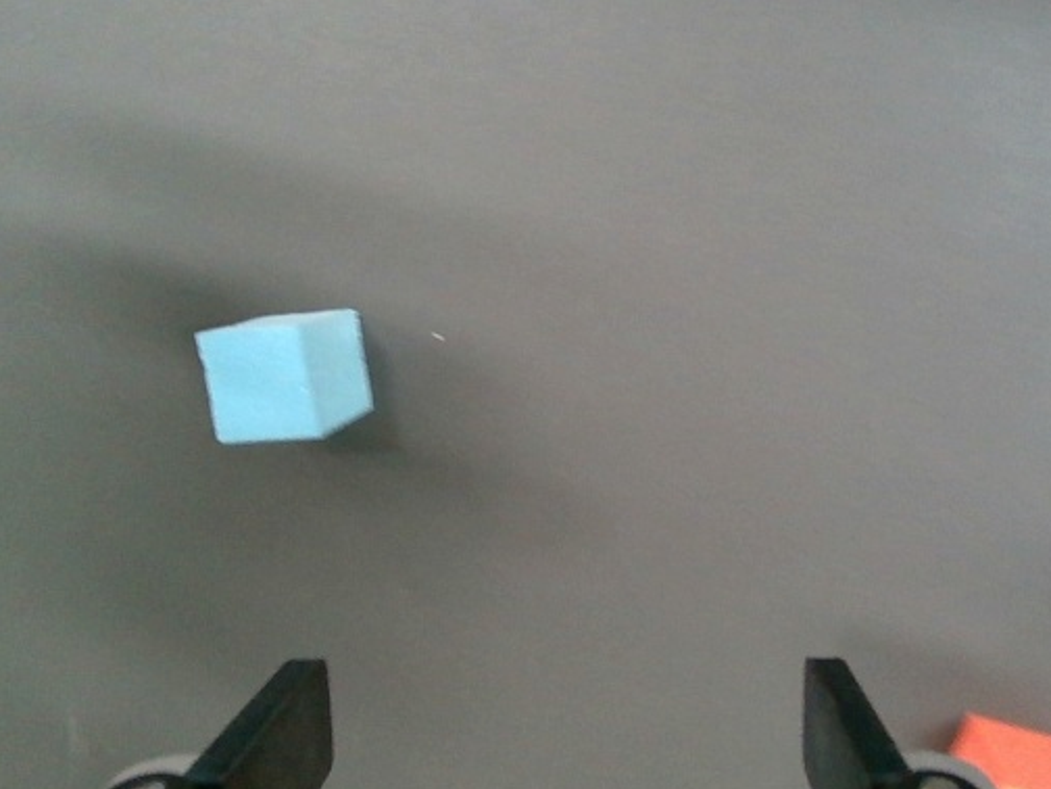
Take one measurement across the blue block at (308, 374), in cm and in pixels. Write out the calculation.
Real size ≈ 8.3 cm
Edge pixels: (209, 392), (365, 364)
Apparent size = √((365 - 209)² + (392 - 364)²) = 158 px
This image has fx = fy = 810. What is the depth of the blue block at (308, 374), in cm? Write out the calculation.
Depth = focal length × real size / apparent size = 810 × 8.3 / 158 = 42.6 cm
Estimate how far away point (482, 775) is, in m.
0.521
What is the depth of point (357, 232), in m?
0.452
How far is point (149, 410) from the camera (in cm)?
49.6
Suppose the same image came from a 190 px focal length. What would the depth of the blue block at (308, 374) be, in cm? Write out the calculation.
Depth = focal length × real size / apparent size = 190 × 8.3 / 158 = 10.0 cm
